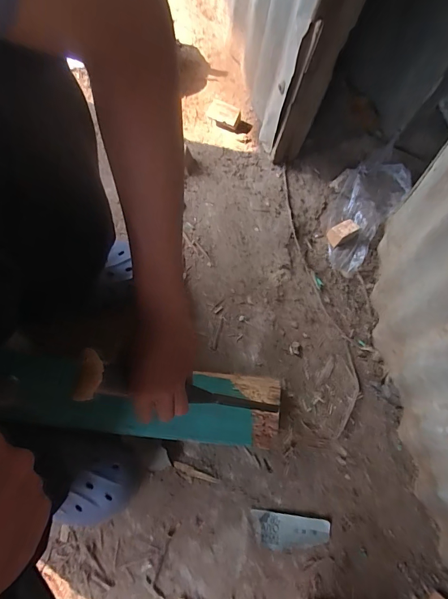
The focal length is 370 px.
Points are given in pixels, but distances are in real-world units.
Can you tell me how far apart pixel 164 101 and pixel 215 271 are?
353mm

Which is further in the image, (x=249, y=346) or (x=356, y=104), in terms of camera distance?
(x=356, y=104)

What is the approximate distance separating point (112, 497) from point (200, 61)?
0.795m

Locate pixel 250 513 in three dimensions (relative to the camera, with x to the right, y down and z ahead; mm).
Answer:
(38, 299, 512)

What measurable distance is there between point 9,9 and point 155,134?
122mm

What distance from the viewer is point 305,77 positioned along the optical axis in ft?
1.662

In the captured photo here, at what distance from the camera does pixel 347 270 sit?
64.3cm

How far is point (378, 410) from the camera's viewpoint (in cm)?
56.4

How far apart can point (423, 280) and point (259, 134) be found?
1.327 feet

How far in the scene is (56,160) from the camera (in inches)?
13.66

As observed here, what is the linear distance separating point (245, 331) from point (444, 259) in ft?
0.954

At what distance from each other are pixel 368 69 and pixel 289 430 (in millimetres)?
662

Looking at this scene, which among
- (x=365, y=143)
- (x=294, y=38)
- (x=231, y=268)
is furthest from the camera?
(x=365, y=143)

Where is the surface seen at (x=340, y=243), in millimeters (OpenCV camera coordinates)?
(201, -97, 643)

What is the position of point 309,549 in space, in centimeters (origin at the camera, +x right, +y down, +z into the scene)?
(11.6, 33.9, 49.6)

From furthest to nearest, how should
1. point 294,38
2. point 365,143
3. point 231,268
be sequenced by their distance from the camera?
point 365,143 > point 231,268 > point 294,38

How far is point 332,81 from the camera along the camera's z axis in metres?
0.714

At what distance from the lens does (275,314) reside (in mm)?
604

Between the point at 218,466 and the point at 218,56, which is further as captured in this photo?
the point at 218,56

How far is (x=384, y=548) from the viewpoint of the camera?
507mm

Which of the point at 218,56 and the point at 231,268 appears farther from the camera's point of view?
the point at 218,56

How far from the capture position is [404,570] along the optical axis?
0.498 metres

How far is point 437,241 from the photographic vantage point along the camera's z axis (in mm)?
456
